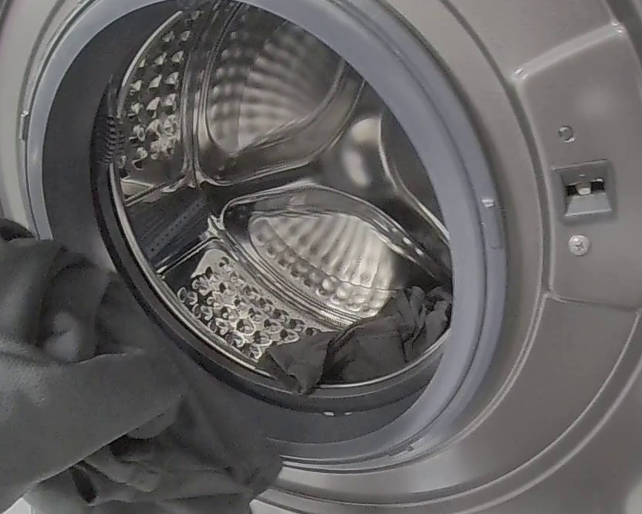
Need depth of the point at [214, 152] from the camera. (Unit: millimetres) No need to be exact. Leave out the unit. 569
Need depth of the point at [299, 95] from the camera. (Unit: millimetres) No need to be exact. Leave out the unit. 478
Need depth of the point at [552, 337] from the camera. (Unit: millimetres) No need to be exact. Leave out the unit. 162
